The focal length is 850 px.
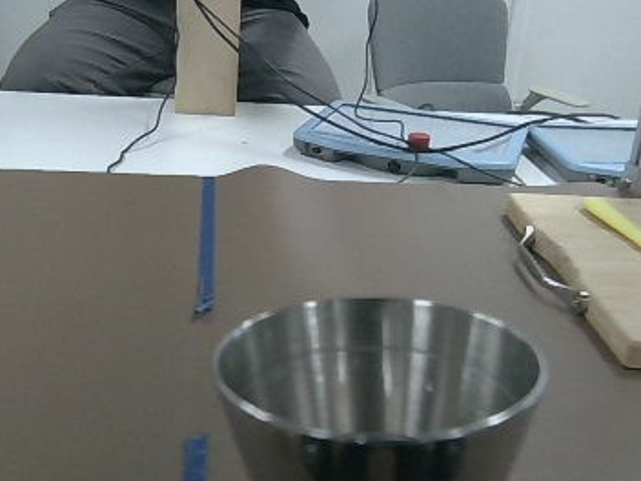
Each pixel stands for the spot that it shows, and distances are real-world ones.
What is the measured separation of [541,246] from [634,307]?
10.9 centimetres

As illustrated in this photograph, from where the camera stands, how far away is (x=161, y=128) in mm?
1209

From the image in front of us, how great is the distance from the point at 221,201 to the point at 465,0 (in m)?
1.69

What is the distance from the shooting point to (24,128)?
1.16 meters

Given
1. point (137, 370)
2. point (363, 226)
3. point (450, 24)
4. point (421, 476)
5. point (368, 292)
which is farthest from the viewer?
point (450, 24)

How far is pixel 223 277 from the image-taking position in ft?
1.75

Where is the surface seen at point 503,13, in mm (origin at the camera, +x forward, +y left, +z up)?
(2229, -485, 601)

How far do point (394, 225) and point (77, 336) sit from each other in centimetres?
27.0

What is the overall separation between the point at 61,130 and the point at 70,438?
2.823 feet

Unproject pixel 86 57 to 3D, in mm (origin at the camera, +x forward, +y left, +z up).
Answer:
(1427, 399, 312)

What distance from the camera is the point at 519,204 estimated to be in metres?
0.65

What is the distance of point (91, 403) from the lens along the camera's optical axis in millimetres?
398

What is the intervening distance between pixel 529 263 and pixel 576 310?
0.06 metres

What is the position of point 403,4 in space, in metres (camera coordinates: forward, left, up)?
(2.099, -0.207, 0.590)

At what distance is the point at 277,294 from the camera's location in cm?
52.0

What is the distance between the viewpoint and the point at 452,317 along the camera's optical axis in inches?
8.81

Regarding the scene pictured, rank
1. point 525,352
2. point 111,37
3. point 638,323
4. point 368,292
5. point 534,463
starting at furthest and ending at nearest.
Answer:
point 111,37 > point 368,292 > point 638,323 > point 534,463 > point 525,352

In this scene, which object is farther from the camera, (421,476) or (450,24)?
(450,24)

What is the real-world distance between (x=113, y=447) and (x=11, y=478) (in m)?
0.04

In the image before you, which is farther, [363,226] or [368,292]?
[363,226]

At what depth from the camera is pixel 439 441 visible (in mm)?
166

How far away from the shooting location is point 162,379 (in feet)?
1.39

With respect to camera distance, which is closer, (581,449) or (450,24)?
(581,449)
